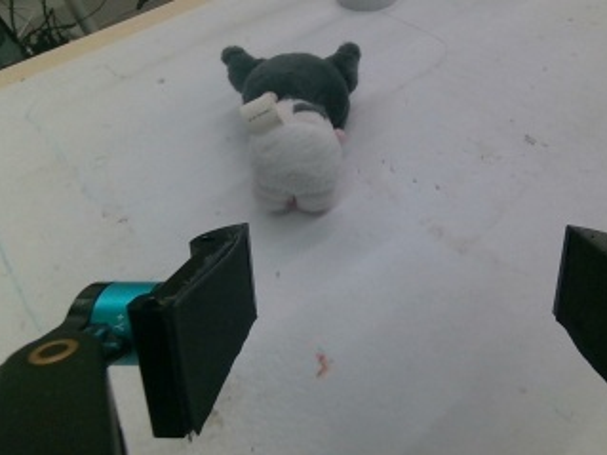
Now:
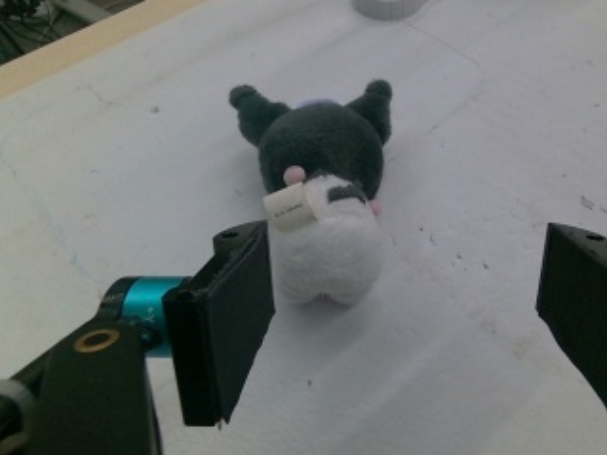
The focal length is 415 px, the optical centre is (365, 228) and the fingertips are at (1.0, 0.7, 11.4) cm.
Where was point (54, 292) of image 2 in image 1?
[65, 212]
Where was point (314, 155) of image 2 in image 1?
[286, 84]
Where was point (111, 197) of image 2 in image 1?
[119, 144]
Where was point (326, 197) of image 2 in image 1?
[292, 110]
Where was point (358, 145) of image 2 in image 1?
[324, 81]
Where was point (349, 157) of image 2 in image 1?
[315, 88]
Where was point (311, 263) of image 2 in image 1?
[276, 158]
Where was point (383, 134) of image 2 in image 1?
[350, 81]
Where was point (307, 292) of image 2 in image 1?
[275, 190]
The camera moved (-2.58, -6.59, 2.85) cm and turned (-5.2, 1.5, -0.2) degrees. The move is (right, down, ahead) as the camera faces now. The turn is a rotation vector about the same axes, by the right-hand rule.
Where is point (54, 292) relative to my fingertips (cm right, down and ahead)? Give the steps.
Same point in image 1: (65, 212)
Lens distortion: small
Corrected for the turn = (65, 212) rotated by (5.2, -1.5, 0.2) degrees = (46, 172)
Disparity in y = 172 − 292 = -120 px
Pixels from centre = 172 − 228 = -56 px
Depth = (focal length × move down − pixels from centre × move ahead) / disparity = (415 × (-6.59) − (-56) × 2.85) / (-120) = (-2734.85 − (-159.6)) / (-120) = -2575.25 / (-120) = 21.5 cm
Right of the camera ≈ -16.4 cm
Down from the camera ≈ 3.3 cm
From the fingertips = (right, down, depth) − fingertips = (-16.4, 3.3, 21.5) − (1.0, 0.7, 11.4) = (-17.4, 2.6, 10.1) cm
Would the fingertips close on that exact spot? no
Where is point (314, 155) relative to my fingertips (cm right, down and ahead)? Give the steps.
Same point in image 1: (286, 84)
Lens distortion: small
Corrected for the turn = (286, 84) rotated by (5.2, -1.5, 0.2) degrees = (272, 39)
Disparity in y = 39 − 155 = -116 px
Pixels from centre = 39 − 228 = -189 px
Depth = (focal length × move down − pixels from centre × move ahead) / disparity = (415 × (-6.59) − (-189) × 2.85) / (-116) = (-2734.85 − (-538.65)) / (-116) = -2196.2 / (-116) = 18.9 cm
Right of the camera = (x − centre x) × depth / focal length = (314 − 365) × 18.9 / 415 = -2.3 cm
Down from the camera = (y − centre y) × depth / focal length = (155 − 228) × 18.9 / 415 = -3.3 cm
From the fingertips = (right, down, depth) − fingertips = (-2.3, -3.3, 18.9) − (1.0, 0.7, 11.4) = (-3.3, -4.0, 7.5) cm
Would the fingertips close on that exact spot? no
